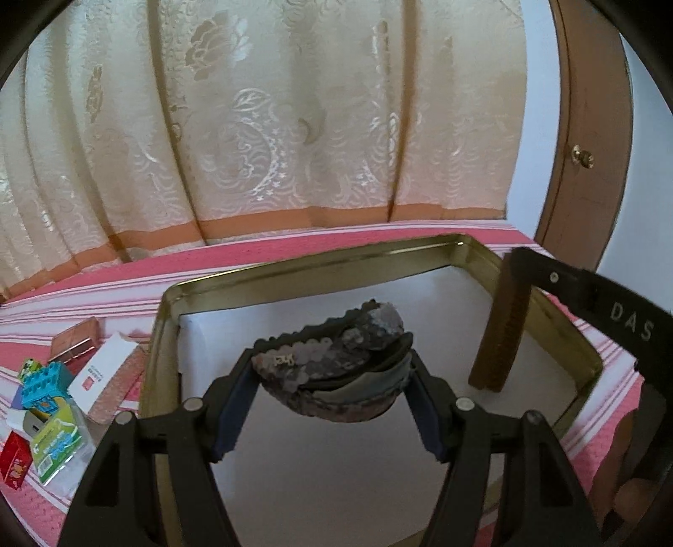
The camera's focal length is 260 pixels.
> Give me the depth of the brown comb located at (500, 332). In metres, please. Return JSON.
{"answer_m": 0.129}
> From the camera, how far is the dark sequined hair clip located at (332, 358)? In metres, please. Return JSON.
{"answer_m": 0.099}
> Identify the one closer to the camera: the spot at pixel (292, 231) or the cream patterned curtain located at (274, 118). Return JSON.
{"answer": "cream patterned curtain located at (274, 118)"}
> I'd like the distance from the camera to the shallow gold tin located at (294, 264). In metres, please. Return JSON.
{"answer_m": 0.208}
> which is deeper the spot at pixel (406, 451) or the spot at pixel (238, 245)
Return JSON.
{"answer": "spot at pixel (238, 245)"}
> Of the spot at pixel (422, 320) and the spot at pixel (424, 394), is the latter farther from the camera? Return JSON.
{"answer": false}
